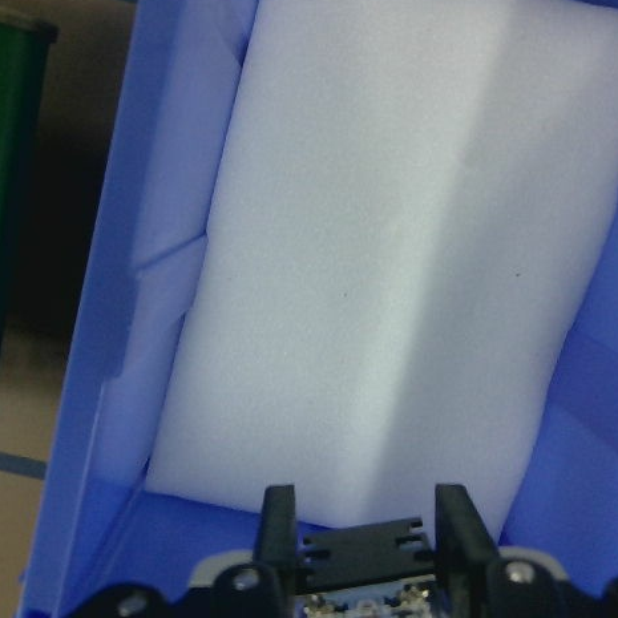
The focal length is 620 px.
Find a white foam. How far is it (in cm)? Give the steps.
Position in the image: (432, 136)
Opposite edges: (213, 207), (581, 296)
Span in pixels = √((581 − 213)² + (296 − 207)²) = 379 px
Actual span ≈ 17.0 cm
Distance = focal length × actual span ÷ span in pixels = 620 × 17.0 ÷ 379 = 27.8 cm
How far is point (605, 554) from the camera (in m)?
0.23
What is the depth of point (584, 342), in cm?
27.3
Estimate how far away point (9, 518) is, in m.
0.33
